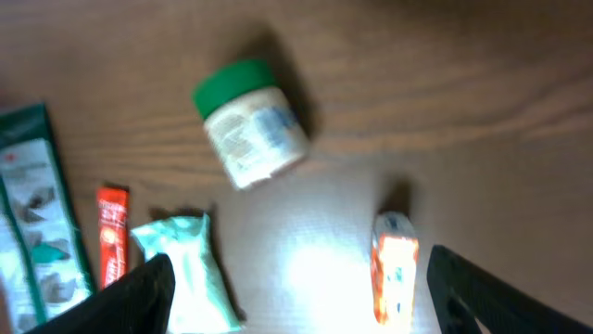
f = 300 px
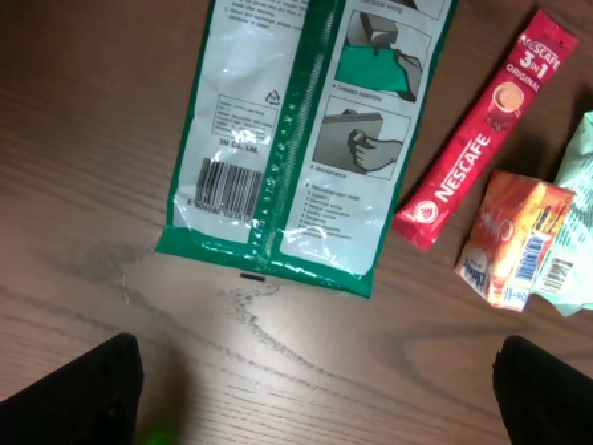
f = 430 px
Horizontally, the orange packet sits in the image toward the right.
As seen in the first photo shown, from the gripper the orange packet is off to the left.
